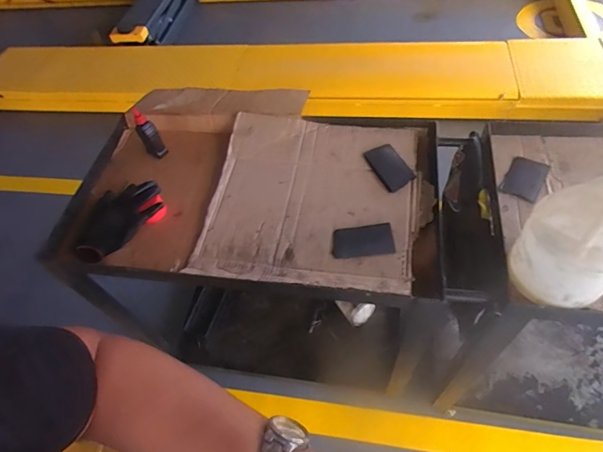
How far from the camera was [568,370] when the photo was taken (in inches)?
50.61

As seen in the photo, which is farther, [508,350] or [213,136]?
[508,350]

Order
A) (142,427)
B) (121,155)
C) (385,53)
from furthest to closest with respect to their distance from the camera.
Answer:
1. (385,53)
2. (121,155)
3. (142,427)

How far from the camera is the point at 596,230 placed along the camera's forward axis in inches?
20.43

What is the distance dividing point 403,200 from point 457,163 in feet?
0.674

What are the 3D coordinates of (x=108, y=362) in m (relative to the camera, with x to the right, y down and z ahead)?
(-0.183, 0.129, 0.371)

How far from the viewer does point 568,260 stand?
57.2cm

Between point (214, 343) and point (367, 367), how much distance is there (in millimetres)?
563

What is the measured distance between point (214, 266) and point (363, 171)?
14.94 inches

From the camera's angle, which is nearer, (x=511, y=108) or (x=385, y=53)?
(x=511, y=108)

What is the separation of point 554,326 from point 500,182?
0.795 m

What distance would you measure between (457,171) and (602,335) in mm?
887

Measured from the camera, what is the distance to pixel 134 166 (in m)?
1.011

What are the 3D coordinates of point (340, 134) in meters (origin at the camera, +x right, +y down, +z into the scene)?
(0.092, -0.217, 0.939)

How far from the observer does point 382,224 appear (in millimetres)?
796

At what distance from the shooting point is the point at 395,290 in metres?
0.703

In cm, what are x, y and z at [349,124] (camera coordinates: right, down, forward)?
(11.4, -24.5, 96.2)

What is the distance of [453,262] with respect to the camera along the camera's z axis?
0.874m

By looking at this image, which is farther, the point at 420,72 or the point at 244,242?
the point at 420,72

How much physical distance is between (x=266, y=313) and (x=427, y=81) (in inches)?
54.03

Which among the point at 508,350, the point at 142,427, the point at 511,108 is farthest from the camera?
the point at 511,108

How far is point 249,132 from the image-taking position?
0.960m

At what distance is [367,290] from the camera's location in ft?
2.283
